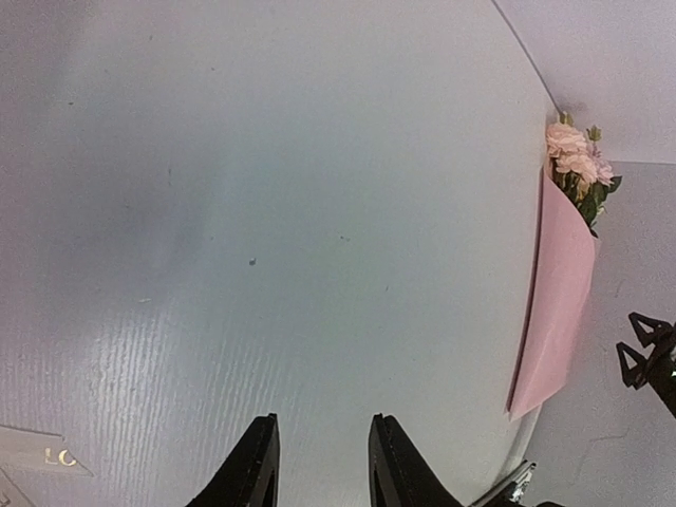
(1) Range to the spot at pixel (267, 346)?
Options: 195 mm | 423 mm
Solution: 195 mm
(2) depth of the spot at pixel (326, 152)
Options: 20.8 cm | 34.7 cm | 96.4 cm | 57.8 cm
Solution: 20.8 cm
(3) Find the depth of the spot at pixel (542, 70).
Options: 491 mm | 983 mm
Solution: 491 mm
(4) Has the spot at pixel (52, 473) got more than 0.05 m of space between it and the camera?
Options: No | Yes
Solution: Yes
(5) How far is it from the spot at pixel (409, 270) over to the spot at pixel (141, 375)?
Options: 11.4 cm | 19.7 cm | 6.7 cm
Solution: 19.7 cm
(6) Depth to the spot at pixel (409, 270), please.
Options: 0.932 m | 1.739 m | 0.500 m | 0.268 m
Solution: 0.268 m
